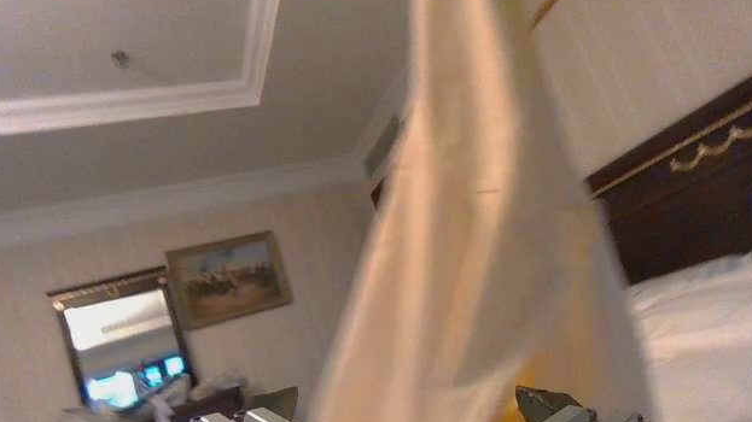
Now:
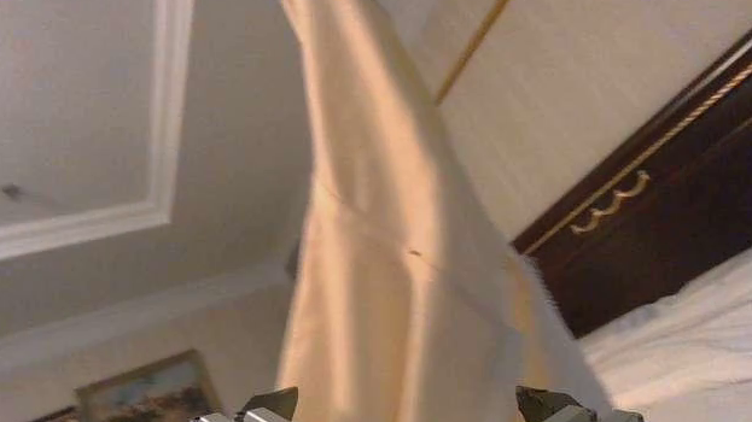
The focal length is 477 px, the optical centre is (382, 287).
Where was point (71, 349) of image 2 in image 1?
[164, 214]
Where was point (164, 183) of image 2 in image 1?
[258, 64]
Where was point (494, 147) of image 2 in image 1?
[604, 61]
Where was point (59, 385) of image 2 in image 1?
[153, 245]
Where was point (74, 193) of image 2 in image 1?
[174, 65]
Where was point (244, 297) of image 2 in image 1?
[321, 187]
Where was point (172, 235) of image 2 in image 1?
[260, 117]
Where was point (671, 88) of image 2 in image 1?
out of view
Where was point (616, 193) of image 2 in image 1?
[732, 130]
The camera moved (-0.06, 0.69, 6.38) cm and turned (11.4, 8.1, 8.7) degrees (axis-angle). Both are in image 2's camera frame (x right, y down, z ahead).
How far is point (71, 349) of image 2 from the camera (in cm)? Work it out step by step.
Match in image 1: (164, 214)
Lens distortion: small
With the camera's turn undone = (164, 214) rotated by (-11.4, -8.1, -8.7) degrees = (75, 349)
Shift in x = 75 - 71 = 4 px, too small to triangulate
Depth ≈ 327.0 cm
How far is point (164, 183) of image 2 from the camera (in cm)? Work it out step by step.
Match in image 1: (258, 64)
Lens distortion: small
With the camera's turn undone = (258, 64) rotated by (-11.4, -8.1, -8.7) degrees = (168, 188)
Shift in y = 188 - 183 = 5 px, too small to triangulate
Depth ≈ 268.9 cm
